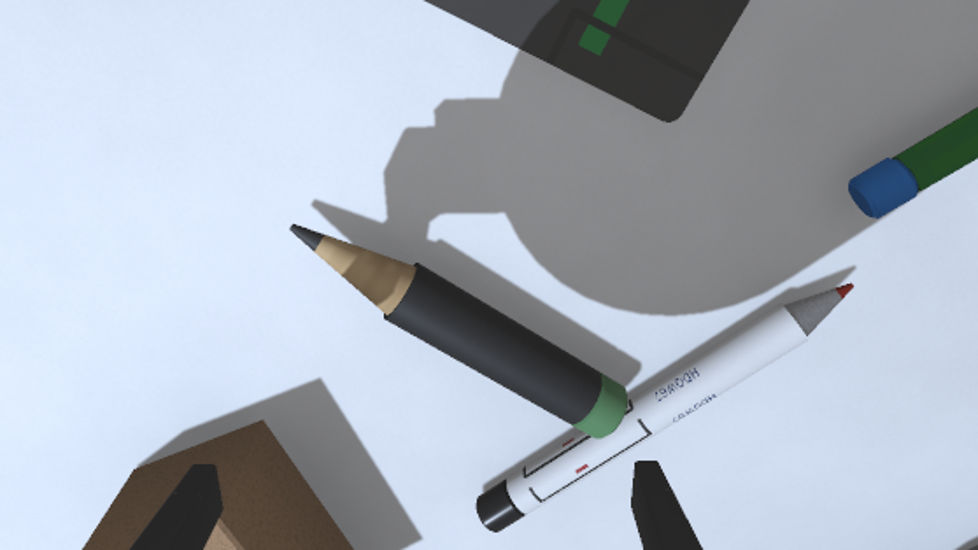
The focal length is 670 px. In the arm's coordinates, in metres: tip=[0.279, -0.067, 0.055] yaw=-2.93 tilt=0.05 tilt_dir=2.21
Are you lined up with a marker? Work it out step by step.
Marker: at (477, 335)
Where the gripper would land: (438, 333)
Offset right in the image ≈ 0.010 m
Offset up in the image ≈ 0.008 m
Image right, in the arm's axes = (cos(yaw), sin(yaw)) = (cos(-2.93), sin(-2.93)) = (-0.978, -0.210)
Image up, in the arm's axes = (-sin(yaw), cos(yaw)) = (0.210, -0.978)
Move = offset right × image right + offset up × image up = 0.010 × (-0.978, -0.210) + 0.008 × (0.210, -0.978) = (-0.008, -0.010) m
New position = tip + move = (0.279, -0.067) + (-0.008, -0.010) = (0.271, -0.077) m
Distance to move = √((-0.008)² + (-0.010)²) = 0.013 m
Lined up (within 0.02 m)? 0.013 < 0.02, so yes
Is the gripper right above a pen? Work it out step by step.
Pen: at (659, 407)
Where the gripper would land: (438, 333)
Offset right in the image ≈ 0.056 m
Offset up in the image ≈ -0.017 m
Image right, in the arm's axes = (cos(yaw), sin(yaw)) = (cos(-2.93), sin(-2.93)) = (-0.978, -0.210)
Image up, in the arm's axes = (-sin(yaw), cos(yaw)) = (0.210, -0.978)
Move = offset right × image right + offset up × image up = 0.056 × (-0.978, -0.210) + (-0.017) × (0.210, -0.978) = (-0.058, 0.005) m
New position = tip + move = (0.279, -0.067) + (-0.058, 0.005) = (0.221, -0.062) m
Distance to move = √((-0.058)² + 0.005²) = 0.058 m
Lined up (within 0.02 m)? 0.058 ≥ 0.02, so no
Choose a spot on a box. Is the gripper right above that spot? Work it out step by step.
Box: at (251, 536)
Where the gripper would land: (438, 333)
Offset right in the image ≈ -0.043 m
Offset up in the image ≈ -0.035 m
Image right, in the arm's axes = (cos(yaw), sin(yaw)) = (cos(-2.93), sin(-2.93)) = (-0.978, -0.210)
Image up, in the arm's axes = (-sin(yaw), cos(yaw)) = (0.210, -0.978)
Move = offset right × image right + offset up × image up = -0.043 × (-0.978, -0.210) + (-0.035) × (0.210, -0.978) = (0.035, 0.043) m
New position = tip + move = (0.279, -0.067) + (0.035, 0.043) = (0.314, -0.024) m
Distance to move = √(0.035² + 0.043²) = 0.055 m
Lined up (within 0.02 m)? 0.055 ≥ 0.02, so no
